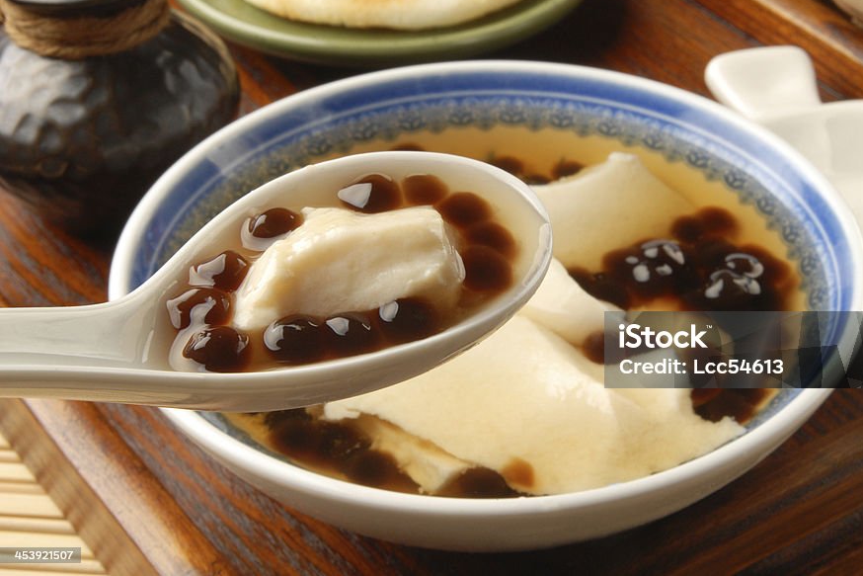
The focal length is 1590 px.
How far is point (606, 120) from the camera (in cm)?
35.2
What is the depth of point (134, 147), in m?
0.348
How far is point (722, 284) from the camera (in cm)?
32.3
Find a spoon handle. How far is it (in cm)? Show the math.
Pixel: (763, 81)
Endpoints: (706, 78), (817, 84)
Span in pixels = sqrt((817 - 706)^2 + (84 - 78)^2) = 111 px
Actual span: about 2.6 cm
Distance from the camera = focal length * actual span / span in pixels = 1590 * 2.6 / 111 = 37.2 cm
